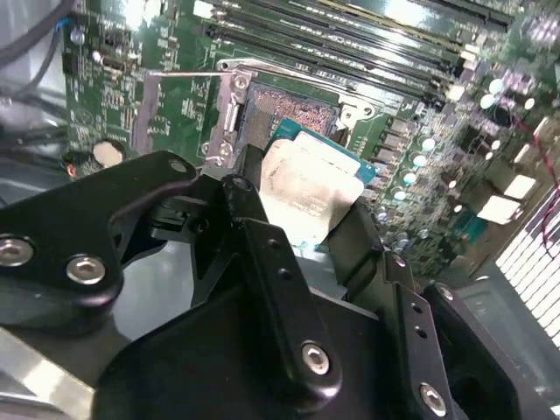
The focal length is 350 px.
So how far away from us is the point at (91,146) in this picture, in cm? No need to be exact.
That's 24 centimetres.
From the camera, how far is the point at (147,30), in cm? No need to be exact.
Depth: 20 centimetres.
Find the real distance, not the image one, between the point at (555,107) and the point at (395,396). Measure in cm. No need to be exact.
Best guess: 23 centimetres.
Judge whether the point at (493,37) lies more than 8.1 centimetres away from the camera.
Yes
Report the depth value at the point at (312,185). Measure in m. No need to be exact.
I'd say 0.15 metres.
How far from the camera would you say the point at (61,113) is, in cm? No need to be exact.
The camera is 25 centimetres from the point at (61,113).
